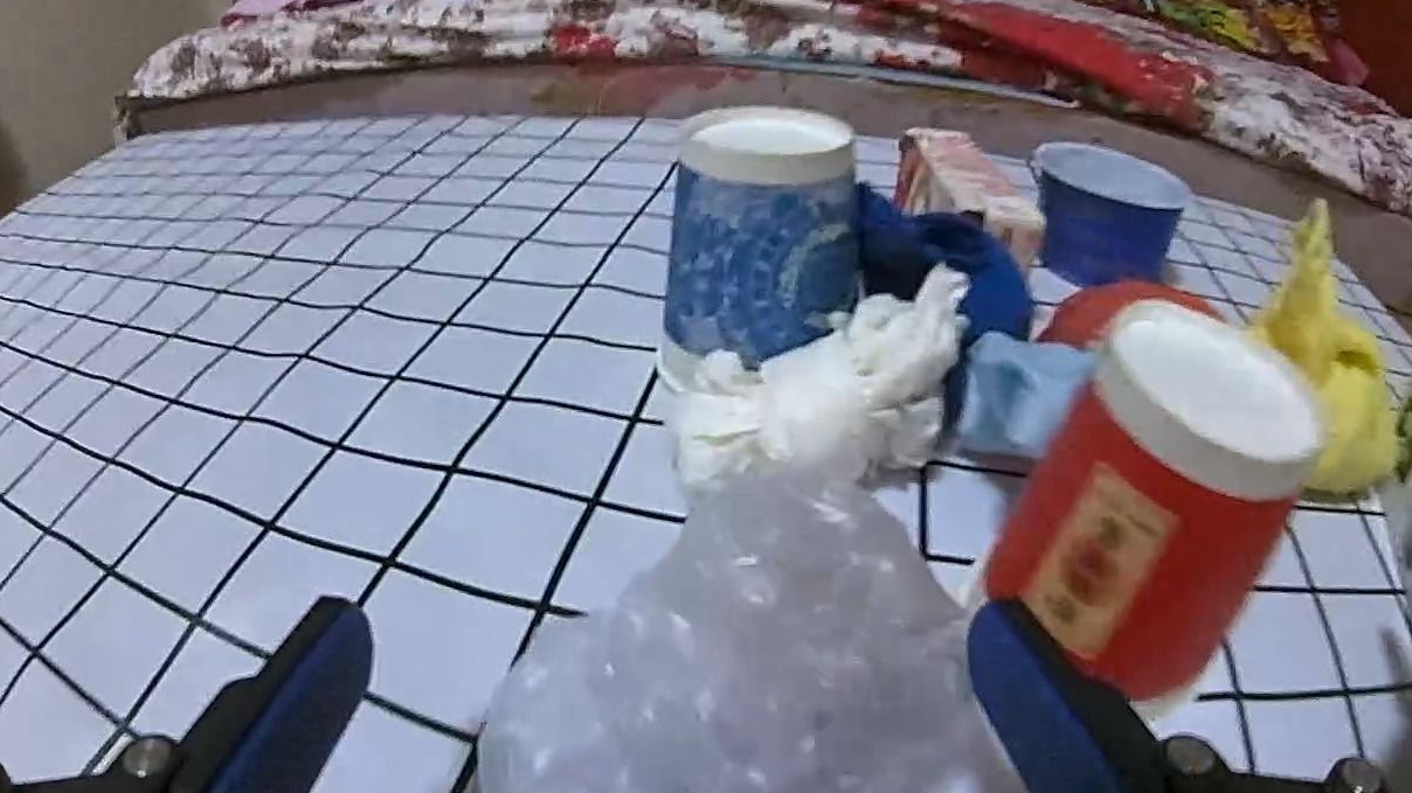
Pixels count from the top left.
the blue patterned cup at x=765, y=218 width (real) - 5.8 cm.
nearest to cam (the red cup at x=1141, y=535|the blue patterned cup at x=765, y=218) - The red cup.
